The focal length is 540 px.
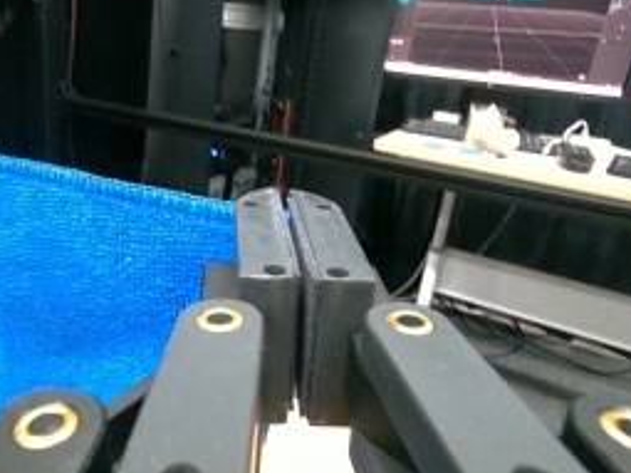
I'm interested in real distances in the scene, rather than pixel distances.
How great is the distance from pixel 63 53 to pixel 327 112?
0.870 meters

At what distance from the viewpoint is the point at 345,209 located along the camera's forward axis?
166.7 centimetres

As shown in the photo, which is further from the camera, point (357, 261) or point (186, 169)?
point (186, 169)

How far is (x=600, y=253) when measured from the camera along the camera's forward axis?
186.8 centimetres

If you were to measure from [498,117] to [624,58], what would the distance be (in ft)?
1.364

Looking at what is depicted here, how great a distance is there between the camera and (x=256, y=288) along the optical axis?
3.22 inches

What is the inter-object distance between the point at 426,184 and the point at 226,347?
1.029 meters

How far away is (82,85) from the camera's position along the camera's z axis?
1441 millimetres

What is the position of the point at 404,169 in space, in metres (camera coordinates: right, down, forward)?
(0.165, -0.129, 1.062)

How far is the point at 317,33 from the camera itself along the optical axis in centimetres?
195.2

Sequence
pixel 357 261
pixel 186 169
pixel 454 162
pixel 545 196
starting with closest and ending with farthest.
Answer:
pixel 357 261 → pixel 545 196 → pixel 454 162 → pixel 186 169

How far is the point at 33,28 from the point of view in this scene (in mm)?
1361

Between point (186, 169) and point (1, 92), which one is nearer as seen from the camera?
point (1, 92)

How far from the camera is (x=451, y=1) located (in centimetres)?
144.5

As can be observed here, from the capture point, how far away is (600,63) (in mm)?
1406

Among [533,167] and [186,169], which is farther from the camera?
[186,169]

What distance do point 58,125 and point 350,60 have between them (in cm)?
88.9

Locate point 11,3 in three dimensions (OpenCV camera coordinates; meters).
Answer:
(-0.793, -0.609, 1.280)

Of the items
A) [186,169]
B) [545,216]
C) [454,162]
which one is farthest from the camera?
[545,216]

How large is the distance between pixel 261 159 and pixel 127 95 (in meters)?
0.783

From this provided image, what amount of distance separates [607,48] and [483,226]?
677 millimetres

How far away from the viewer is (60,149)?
4.739 feet

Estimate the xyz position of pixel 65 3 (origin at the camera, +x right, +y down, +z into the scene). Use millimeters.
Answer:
(-654, -611, 1306)
